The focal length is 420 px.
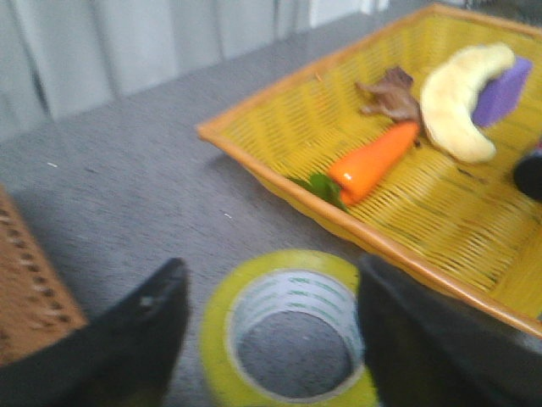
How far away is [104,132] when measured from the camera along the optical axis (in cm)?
46.2

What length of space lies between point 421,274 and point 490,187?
18.6 centimetres

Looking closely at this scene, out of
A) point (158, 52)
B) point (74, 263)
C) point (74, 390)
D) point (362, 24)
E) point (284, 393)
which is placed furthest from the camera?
point (362, 24)

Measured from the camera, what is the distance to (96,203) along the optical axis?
380 millimetres

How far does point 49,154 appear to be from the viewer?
0.431 m

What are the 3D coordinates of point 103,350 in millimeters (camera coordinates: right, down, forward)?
(-29, 28, 73)

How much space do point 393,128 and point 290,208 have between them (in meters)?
0.137

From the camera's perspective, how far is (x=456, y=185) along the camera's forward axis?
0.392 m

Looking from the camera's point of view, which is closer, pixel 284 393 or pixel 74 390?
pixel 74 390

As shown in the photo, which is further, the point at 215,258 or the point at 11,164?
the point at 11,164

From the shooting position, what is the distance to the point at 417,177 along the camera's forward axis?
39.9cm

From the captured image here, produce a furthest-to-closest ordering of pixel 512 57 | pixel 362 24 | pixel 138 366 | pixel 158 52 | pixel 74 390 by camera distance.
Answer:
pixel 362 24, pixel 158 52, pixel 512 57, pixel 138 366, pixel 74 390

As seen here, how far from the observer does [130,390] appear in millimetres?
84

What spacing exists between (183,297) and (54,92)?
441 mm

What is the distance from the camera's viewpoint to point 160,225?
0.361m

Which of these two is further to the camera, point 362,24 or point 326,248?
point 362,24

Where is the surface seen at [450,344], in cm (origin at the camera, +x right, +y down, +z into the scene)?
(3.3, 2.9, 7.8)

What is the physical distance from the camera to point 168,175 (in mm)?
409

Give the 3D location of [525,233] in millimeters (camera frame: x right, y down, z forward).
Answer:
(209, 39, 347)

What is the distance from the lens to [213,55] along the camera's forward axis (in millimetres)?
590

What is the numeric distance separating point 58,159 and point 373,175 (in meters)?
0.310

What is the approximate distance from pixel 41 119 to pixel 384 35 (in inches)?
15.87

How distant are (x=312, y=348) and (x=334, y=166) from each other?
148 mm
